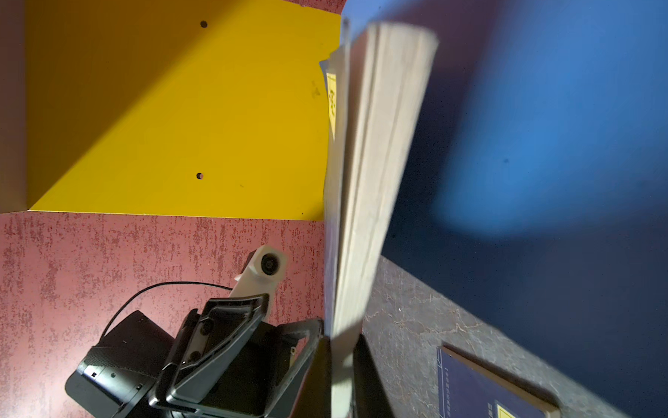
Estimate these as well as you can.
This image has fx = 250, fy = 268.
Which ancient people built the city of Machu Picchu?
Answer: The Inca
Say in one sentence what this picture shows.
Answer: A pale-paged book or stack of paper is seen edge-on close to the camera, with a black gripper-like device below it, yellow and blue panels around it, and a dark blue book lying on a grey surface.
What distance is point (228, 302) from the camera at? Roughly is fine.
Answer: Approximately 0.20 m.
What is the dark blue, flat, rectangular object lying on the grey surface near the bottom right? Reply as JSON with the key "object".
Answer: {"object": "book"}
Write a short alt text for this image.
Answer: Close-up of a book's page edges between yellow and blue panels, with black robotic hardware below.
